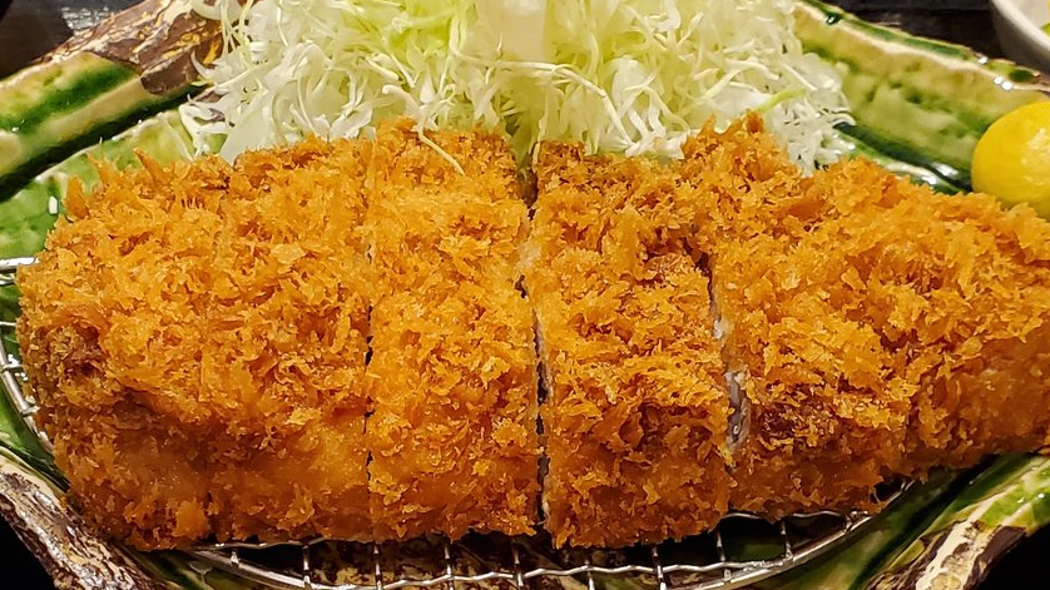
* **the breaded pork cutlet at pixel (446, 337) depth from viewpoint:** 347 mm.
